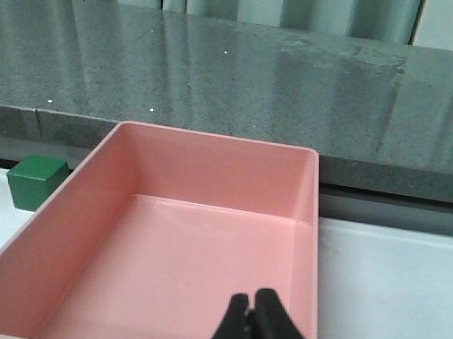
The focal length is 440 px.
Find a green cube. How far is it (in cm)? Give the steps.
Location: (35, 178)
Endpoints: (13, 199), (53, 158)
Apparent span = sqrt((53 - 13)^2 + (199 - 158)^2) = 57 px
Actual span ≈ 6.6 cm
Distance from the camera = focal length * actual span / apparent span = 440 * 6.6 / 57 = 50.9 cm
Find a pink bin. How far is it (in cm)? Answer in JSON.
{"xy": [103, 300], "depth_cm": 42.8}
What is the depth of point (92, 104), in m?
0.57
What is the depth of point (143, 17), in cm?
97.6
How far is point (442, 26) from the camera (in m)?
1.03
